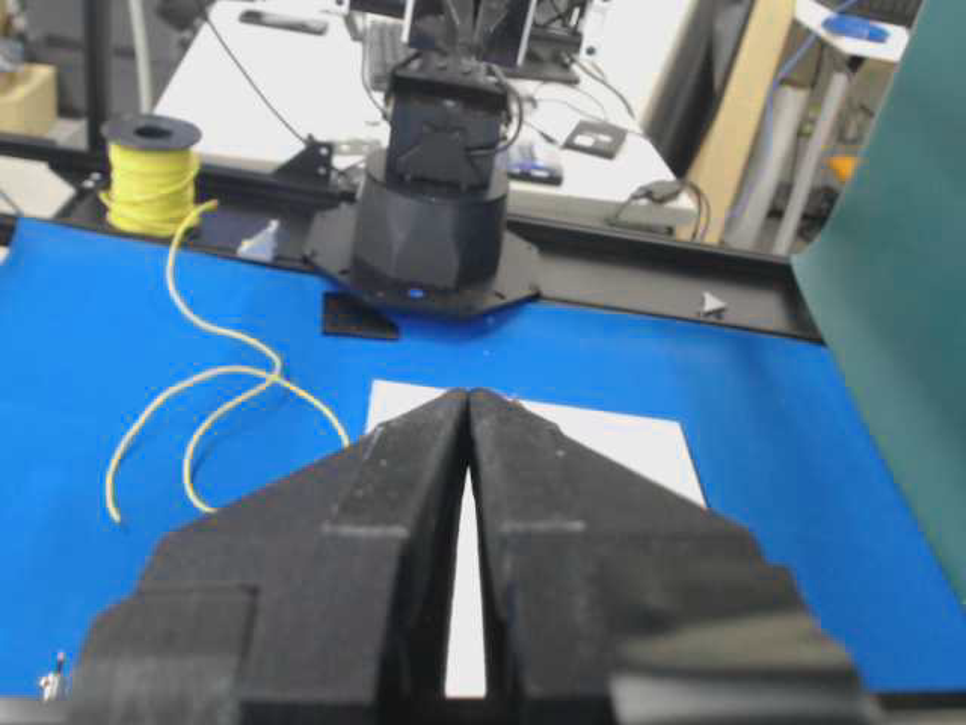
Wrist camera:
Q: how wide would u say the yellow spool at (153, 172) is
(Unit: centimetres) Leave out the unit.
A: 6.4
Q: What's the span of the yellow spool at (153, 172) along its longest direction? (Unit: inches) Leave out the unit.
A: 3.8
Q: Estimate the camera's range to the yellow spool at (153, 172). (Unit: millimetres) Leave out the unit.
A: 752
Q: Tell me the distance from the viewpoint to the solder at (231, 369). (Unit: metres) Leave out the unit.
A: 0.625
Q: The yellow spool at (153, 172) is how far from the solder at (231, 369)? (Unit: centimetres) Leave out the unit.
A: 21.8
